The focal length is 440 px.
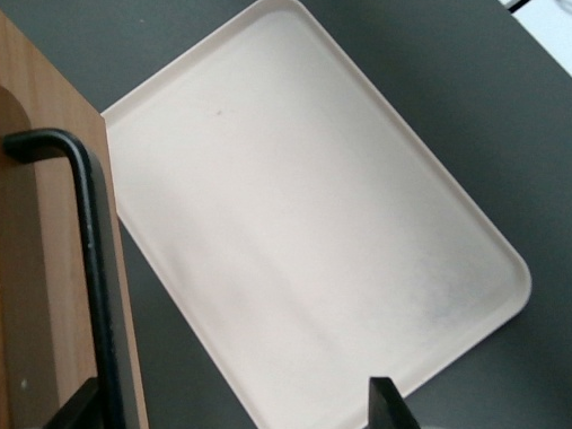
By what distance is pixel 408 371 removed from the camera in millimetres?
375

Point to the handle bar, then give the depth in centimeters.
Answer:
(100, 303), 12.8 centimeters

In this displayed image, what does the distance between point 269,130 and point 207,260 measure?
0.453ft

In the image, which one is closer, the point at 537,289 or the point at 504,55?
the point at 537,289

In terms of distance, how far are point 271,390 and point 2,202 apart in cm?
29.8

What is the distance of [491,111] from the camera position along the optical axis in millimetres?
416

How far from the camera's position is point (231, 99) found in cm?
43.3

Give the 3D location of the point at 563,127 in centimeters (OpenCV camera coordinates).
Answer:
(25.2, -7.9, 41.0)

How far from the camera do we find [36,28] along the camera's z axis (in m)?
0.46

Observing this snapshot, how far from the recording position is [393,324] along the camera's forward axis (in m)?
0.38

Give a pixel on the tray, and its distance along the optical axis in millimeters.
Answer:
(315,224), 405 millimeters

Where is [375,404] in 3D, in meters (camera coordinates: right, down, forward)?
(0.026, 0.056, 0.126)

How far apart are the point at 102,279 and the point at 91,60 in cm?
39.7

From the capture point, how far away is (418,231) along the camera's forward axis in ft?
1.31

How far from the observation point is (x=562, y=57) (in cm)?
42.3

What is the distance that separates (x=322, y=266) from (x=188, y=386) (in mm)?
163

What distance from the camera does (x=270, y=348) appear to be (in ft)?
1.26

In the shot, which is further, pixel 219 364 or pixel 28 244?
pixel 219 364

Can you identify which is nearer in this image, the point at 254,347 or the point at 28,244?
the point at 28,244
